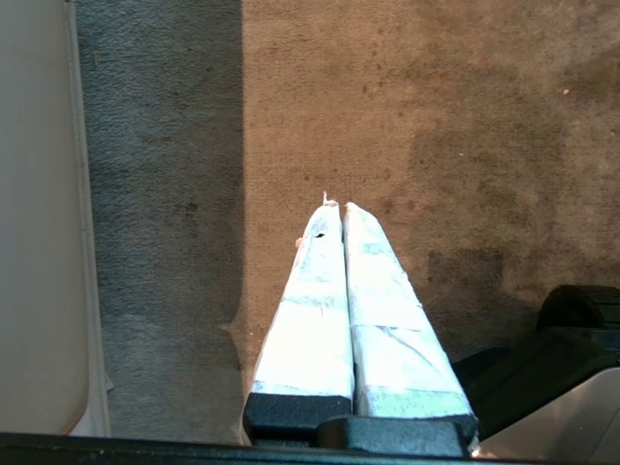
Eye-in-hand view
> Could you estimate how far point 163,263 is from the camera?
577 mm, roughly.
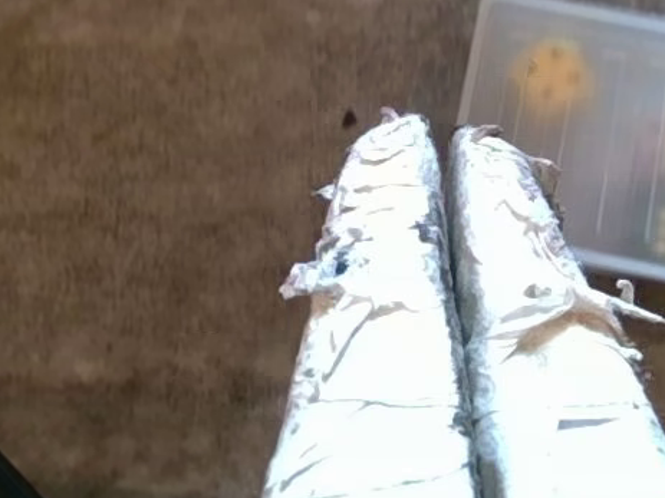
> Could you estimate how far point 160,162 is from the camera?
720 mm, roughly.
